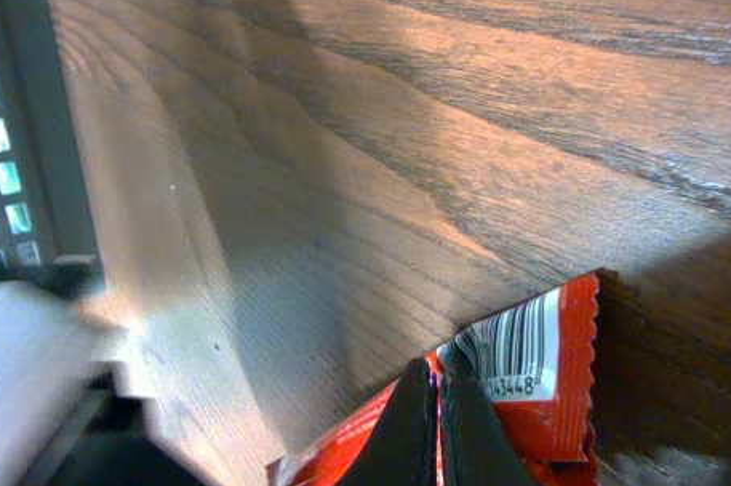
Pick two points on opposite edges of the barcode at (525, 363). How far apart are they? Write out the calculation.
True size ≈ 1.4 cm
Endpoints: (504, 312), (540, 398)
Size in pixels = √((540 - 504)² + (398 - 312)²) = 93 px
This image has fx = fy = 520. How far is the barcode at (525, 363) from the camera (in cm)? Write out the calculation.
Depth = focal length · true size / size in pixels = 520 · 1.4 / 93 = 7.8 cm
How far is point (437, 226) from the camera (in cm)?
9.4
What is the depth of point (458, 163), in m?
0.086
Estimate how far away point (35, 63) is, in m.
0.419
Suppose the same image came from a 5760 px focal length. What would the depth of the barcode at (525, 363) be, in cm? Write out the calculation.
Depth = focal length · true size / size in pixels = 5760 · 1.4 / 93 = 86.7 cm
